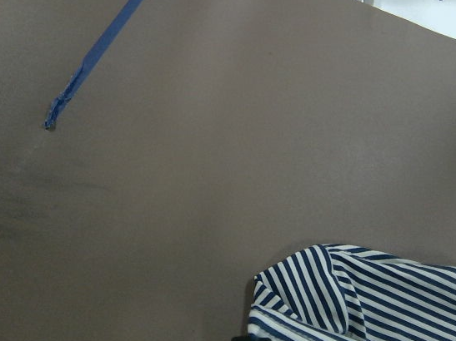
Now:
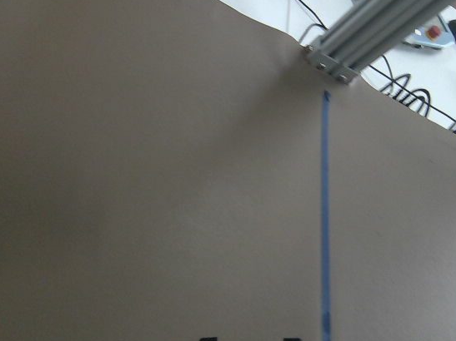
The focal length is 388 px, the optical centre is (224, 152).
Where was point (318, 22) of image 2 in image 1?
out of view
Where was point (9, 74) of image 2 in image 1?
[213, 119]
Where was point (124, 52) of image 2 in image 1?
[320, 89]
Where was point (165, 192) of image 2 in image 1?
[383, 251]
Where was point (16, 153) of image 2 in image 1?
[224, 202]
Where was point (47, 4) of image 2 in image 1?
[241, 46]
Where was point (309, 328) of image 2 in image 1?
out of view
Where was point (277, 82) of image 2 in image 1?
out of view
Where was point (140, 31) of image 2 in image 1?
[333, 64]
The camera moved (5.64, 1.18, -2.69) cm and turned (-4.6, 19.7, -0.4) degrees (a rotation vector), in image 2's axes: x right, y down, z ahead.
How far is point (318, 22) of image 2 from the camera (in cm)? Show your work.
In image 1: out of view, so can't triangulate
Depth by eye ~ 74.5 cm
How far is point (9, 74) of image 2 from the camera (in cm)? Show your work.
In image 1: (213, 119)
Lens distortion: small
Corrected for the turn = (213, 119) rotated by (4.6, -19.7, 0.4) degrees = (72, 83)
Disparity in x = 72 - 9 = 63 px
Pixels from centre = 72 - 224 = -152 px
Depth = (focal length * move right - pixels from centre * move ahead) / disparity = (388 * 5.64 - (-152) * (-2.69)) / 63 = (2188.32 - 408.88) / 63 = 1779.44 / 63 = 28.2 cm
